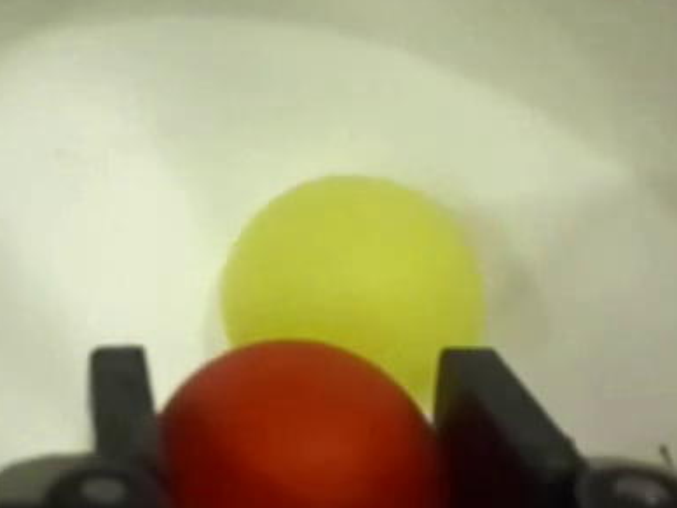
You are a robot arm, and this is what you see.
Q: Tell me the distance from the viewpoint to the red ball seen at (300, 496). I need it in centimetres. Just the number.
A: 15.3
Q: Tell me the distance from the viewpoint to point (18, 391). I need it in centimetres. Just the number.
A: 22.6
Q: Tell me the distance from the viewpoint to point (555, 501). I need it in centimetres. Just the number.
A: 13.9
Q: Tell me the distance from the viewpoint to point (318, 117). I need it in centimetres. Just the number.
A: 22.0
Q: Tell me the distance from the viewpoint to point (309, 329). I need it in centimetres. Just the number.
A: 19.1
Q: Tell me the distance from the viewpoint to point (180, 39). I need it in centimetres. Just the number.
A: 21.0
